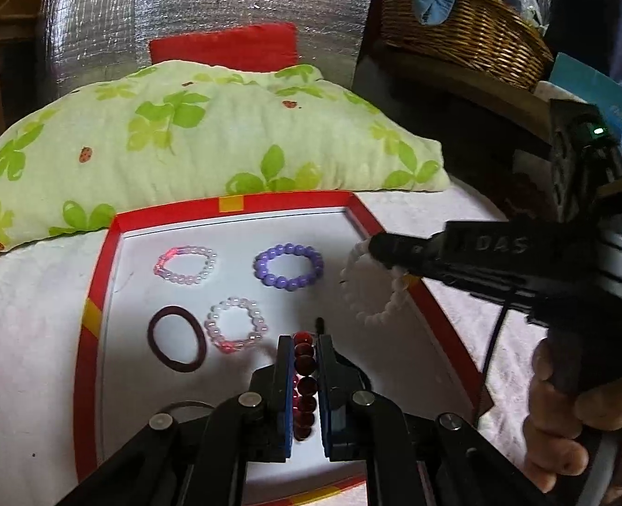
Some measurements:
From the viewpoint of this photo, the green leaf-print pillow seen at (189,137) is 284 millimetres away.
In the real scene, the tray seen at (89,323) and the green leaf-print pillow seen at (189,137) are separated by 223 millimetres, point to point.
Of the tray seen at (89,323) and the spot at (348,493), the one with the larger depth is the tray seen at (89,323).
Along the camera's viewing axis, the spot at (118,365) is 156 millimetres out.
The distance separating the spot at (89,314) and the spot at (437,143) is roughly 528 millimetres.
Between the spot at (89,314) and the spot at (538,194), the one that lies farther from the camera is the spot at (538,194).
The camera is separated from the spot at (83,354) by 136 millimetres.
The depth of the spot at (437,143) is 438 millimetres.
